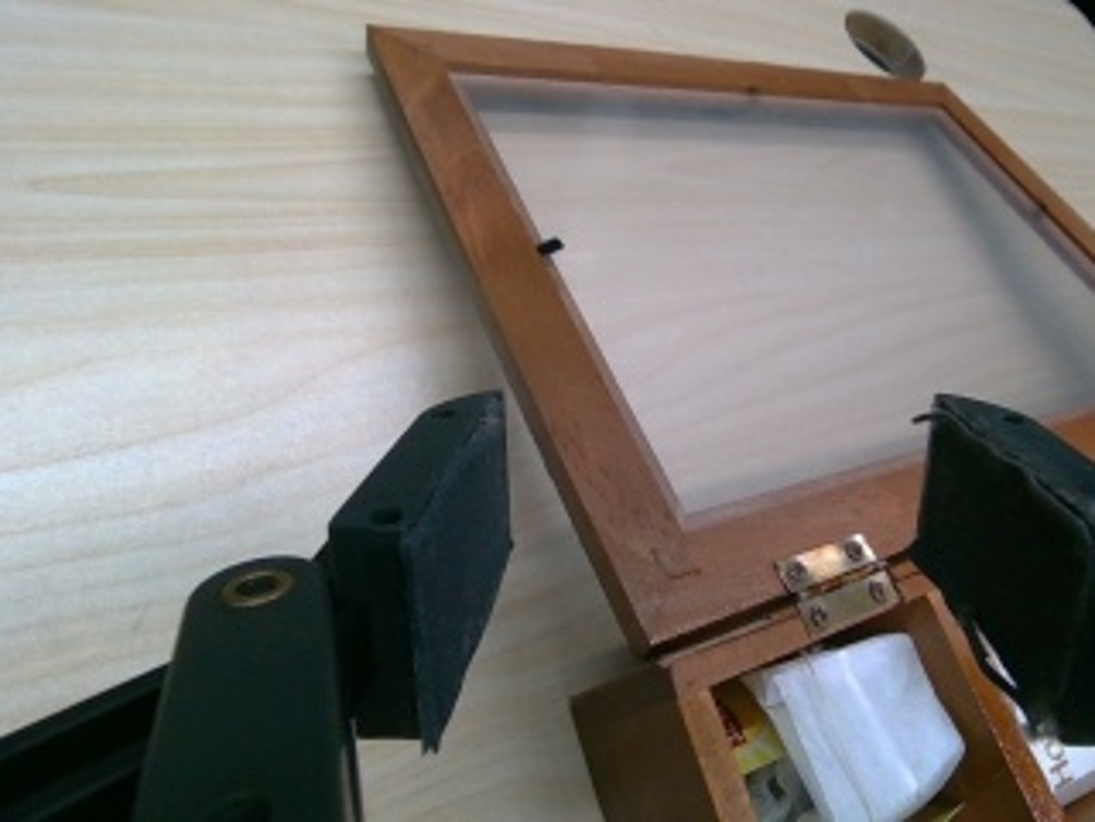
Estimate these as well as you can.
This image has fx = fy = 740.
**Question:** is the brass hinge at (x=836, y=580) thinner than 0.03 meters across
A: No B: Yes
**Answer:** B

**Question:** From the camera, how far is the brass hinge at (x=836, y=580)?
A: 0.103 meters B: 0.288 meters C: 0.145 meters D: 0.204 meters
**Answer:** C

